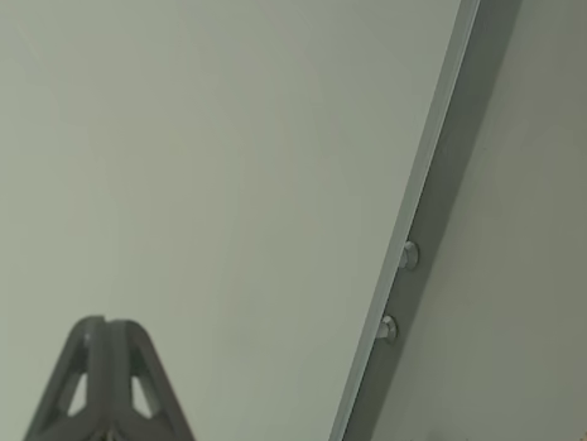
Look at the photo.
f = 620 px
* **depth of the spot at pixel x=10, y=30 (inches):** 21.2
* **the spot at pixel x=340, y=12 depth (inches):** 25.5
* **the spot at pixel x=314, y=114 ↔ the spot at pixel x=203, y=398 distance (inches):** 15.0
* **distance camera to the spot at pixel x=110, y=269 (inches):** 26.6
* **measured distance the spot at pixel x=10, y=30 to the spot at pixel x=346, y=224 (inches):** 16.6
